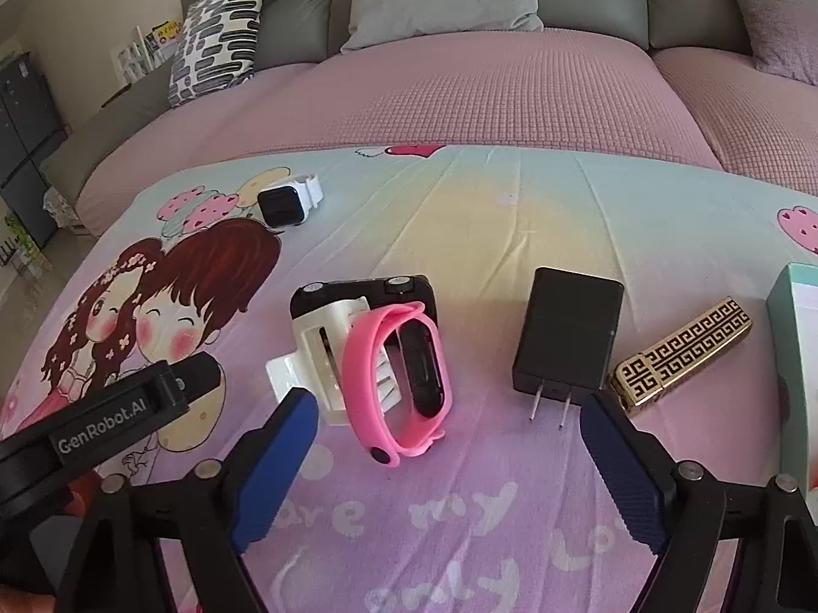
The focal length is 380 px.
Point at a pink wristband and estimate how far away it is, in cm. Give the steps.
Location: (369, 332)
Edge pixels: (377, 308), (411, 456)
Size in pixels = sqrt((411 - 377)**2 + (456 - 308)**2) = 152 px
Physical size ~ 5.8 cm
Depth = focal length * physical size / size in pixels = 380 * 5.8 / 152 = 14.5 cm
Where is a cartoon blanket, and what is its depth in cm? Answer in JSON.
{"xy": [494, 541], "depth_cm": 12.0}
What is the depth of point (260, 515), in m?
0.07
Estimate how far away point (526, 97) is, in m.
0.36
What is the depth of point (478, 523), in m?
0.13
